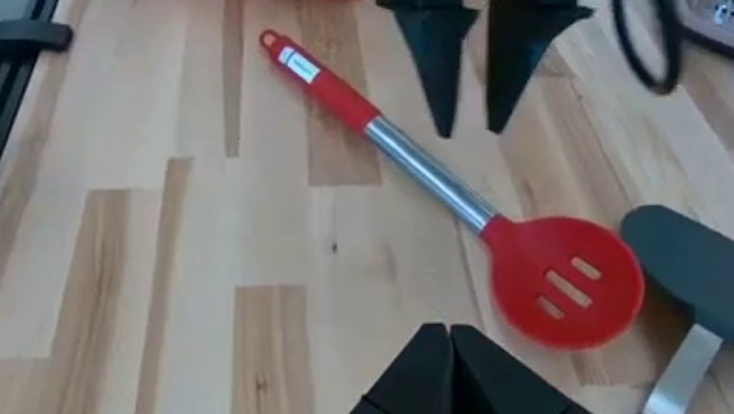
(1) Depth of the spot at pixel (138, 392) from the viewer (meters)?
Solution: 0.289 meters.
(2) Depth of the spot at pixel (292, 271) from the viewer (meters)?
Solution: 0.344 meters.
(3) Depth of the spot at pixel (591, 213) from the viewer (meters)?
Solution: 0.393 meters.
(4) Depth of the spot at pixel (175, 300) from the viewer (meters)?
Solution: 0.325 meters.
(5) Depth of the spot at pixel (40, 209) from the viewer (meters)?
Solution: 0.358 meters.
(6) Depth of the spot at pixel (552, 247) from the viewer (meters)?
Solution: 0.342 meters.
